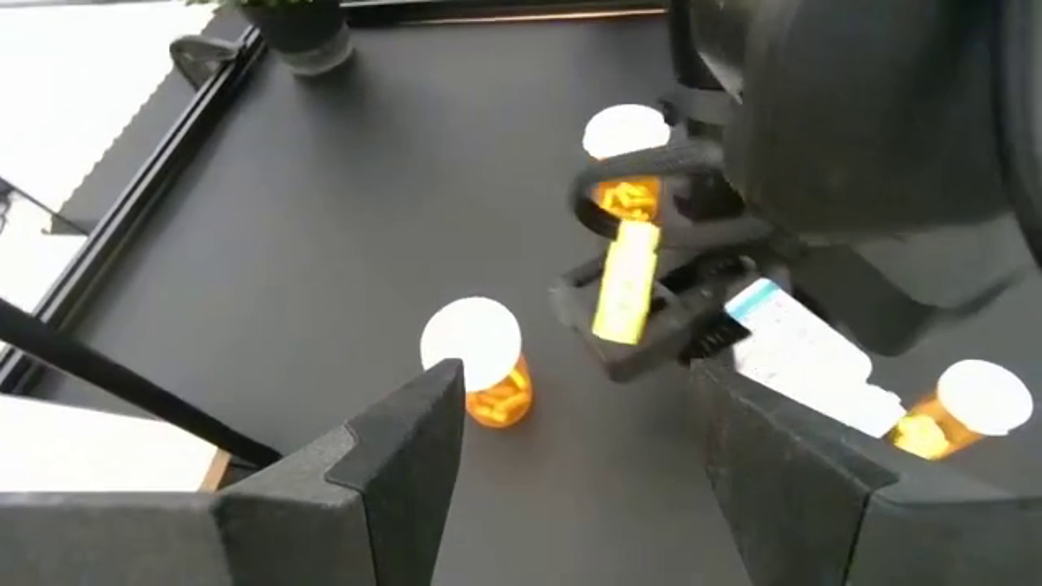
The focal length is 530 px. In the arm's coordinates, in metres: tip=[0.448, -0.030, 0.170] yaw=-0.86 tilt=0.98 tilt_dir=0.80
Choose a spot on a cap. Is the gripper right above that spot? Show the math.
Cap: at (472, 332)
Where the gripper would land: (595, 551)
Offset right in the image ~ -0.049 m
Offset up in the image ~ 0.080 m
Image right, in the arm's axes = (cos(yaw), sin(yaw)) = (cos(-0.86), sin(-0.86)) = (0.652, -0.758)
Image up, in the arm's axes = (-sin(yaw), cos(yaw)) = (0.758, 0.652)
Move = offset right * image right + offset up * image up = -0.049 * (0.652, -0.758) + 0.080 * (0.758, 0.652) = (0.029, 0.089) m
Target = tip + move = (0.448, -0.030) + (0.029, 0.089) = (0.477, 0.059) m
Distance to move = sqrt(0.029**2 + 0.089**2) = 0.094 m
Lined up (within 0.02 m)? 0.094 >= 0.02, so no
